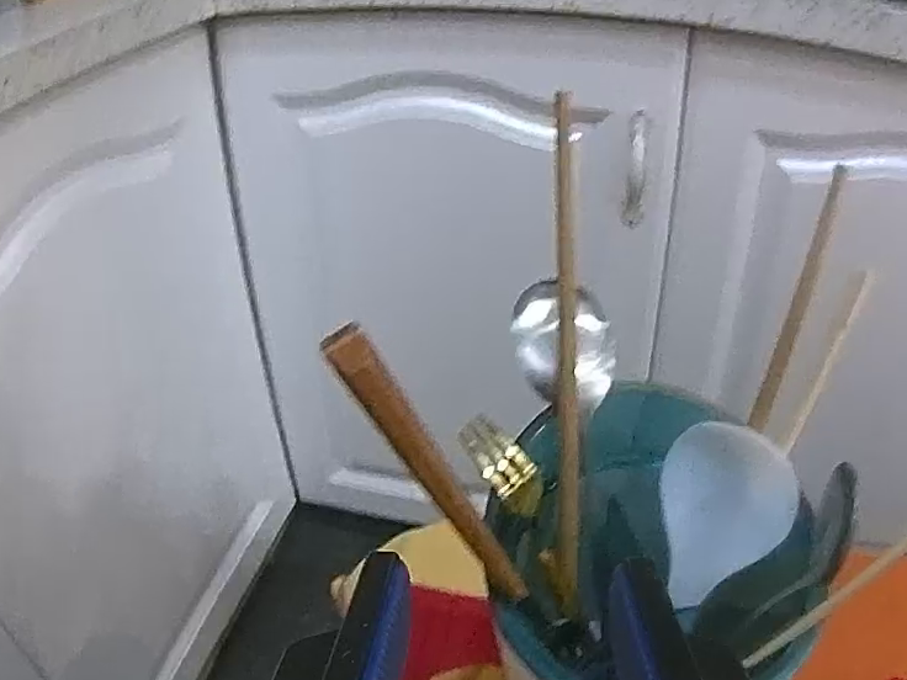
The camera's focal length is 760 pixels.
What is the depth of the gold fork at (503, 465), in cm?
26.9
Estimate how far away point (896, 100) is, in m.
0.544
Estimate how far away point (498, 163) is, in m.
0.673
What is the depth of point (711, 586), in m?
0.273
